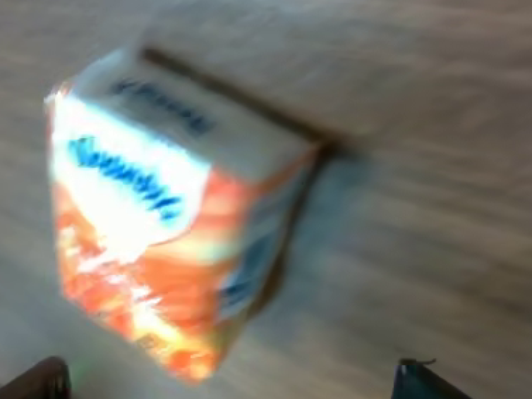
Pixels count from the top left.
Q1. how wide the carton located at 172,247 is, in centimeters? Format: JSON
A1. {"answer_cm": 6.7}

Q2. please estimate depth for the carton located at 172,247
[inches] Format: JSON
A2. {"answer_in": 3.7}

